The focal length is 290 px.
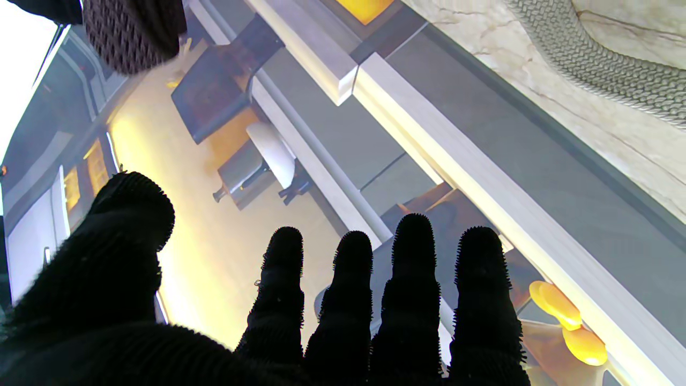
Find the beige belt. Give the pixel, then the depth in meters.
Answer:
[589,70], 0.216 meters

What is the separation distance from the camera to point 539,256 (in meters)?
0.33

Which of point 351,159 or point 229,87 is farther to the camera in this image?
point 229,87

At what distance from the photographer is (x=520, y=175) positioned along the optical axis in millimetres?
355

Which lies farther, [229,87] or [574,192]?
[229,87]

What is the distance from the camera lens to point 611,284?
0.30 m

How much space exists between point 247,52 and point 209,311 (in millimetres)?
474

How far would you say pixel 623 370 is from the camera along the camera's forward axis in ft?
0.94

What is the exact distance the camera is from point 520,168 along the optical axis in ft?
1.17

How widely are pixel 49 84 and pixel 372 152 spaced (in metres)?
1.07

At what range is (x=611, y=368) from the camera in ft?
0.95

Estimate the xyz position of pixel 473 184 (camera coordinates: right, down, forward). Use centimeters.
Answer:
(17.5, -2.3, 37.0)

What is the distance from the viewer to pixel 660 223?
0.30 m

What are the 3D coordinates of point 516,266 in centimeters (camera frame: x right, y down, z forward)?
(20.8, 7.3, 33.5)

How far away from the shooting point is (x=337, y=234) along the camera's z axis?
421 mm

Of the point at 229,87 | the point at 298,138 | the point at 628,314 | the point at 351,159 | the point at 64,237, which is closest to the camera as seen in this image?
the point at 628,314

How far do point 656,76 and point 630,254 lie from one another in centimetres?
20.8

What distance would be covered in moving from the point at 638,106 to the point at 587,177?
17.2 centimetres
